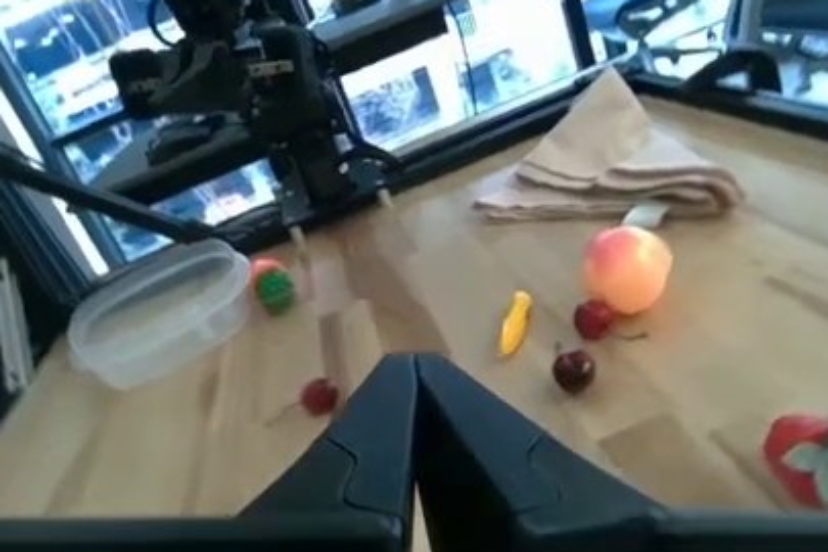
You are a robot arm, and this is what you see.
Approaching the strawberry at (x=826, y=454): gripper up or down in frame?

down

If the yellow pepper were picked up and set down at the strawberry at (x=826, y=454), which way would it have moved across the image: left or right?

right

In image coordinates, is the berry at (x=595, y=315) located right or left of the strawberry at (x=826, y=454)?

left

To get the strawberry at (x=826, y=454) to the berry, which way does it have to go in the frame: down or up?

up

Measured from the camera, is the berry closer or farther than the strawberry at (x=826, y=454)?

farther

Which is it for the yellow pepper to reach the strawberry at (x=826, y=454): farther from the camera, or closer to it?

closer

